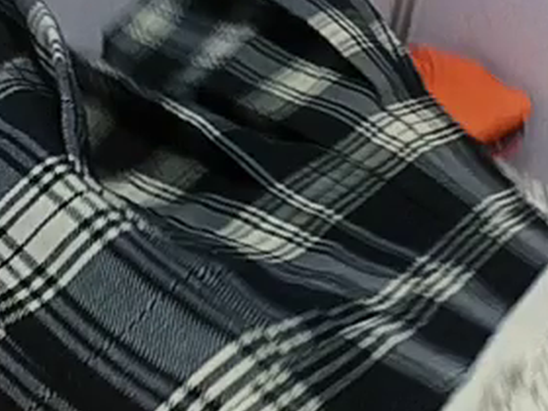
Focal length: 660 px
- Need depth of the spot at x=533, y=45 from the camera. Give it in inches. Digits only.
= 35.0
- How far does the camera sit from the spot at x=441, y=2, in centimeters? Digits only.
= 99.3
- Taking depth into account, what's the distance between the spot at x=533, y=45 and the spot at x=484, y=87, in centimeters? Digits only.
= 9.8
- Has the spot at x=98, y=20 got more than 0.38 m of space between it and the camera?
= yes
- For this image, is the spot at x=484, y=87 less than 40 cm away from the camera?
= no
